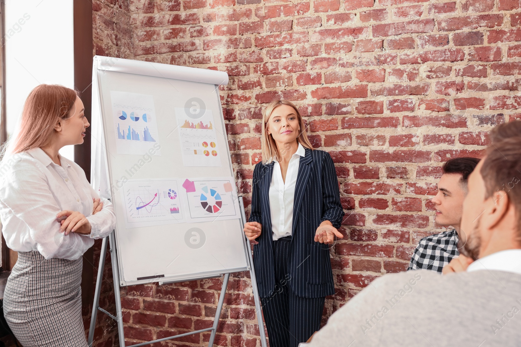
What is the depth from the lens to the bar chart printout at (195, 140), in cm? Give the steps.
Opposite edges: (183, 108), (193, 166)
Physical size across the line of sight ≈ 32.9 cm
Size in pixels = √((193 - 183)² + (166 - 108)²) = 59 px
Focal length ≈ 360 px
Distance = focal length × physical size / size in pixels = 360 × 32.9 / 59 = 200.7 cm
